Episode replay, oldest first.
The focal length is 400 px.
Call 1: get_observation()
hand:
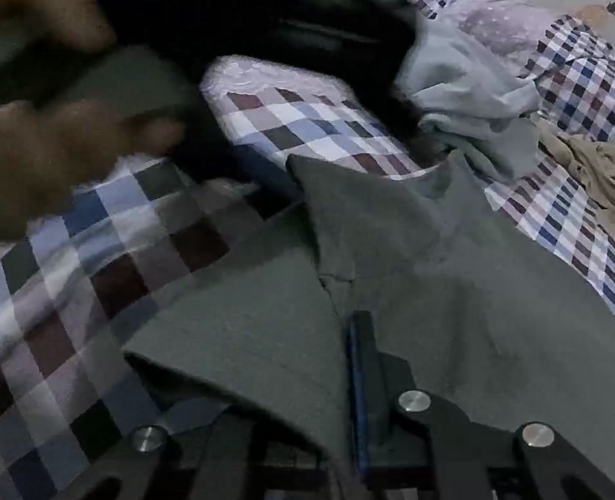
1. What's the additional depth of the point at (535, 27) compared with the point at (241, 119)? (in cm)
About 40.0 cm.
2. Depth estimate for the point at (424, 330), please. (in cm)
About 17.2 cm.
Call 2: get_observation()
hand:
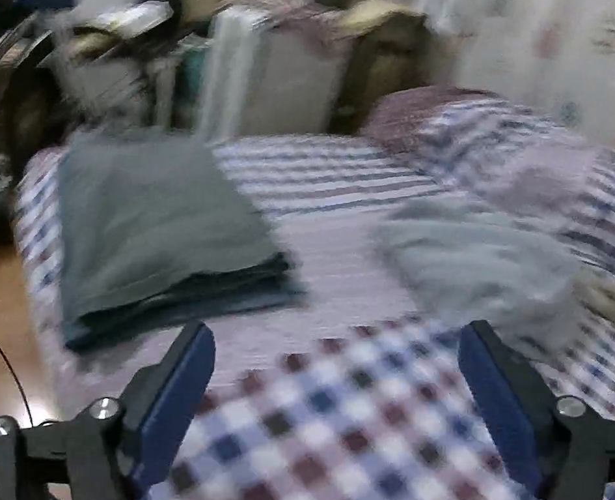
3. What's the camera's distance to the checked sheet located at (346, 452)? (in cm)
About 26.5 cm.
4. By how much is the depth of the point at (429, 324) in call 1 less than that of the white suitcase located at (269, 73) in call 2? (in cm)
104.3 cm.
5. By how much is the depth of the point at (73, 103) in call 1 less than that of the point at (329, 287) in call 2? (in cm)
35.2 cm.
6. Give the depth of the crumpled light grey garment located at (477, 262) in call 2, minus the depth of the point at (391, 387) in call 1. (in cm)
35.1 cm.
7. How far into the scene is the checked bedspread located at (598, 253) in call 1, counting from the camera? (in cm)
About 41.1 cm.
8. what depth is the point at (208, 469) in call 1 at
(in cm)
About 6.3 cm.
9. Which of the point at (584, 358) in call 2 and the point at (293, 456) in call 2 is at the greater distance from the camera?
The point at (584, 358) in call 2.
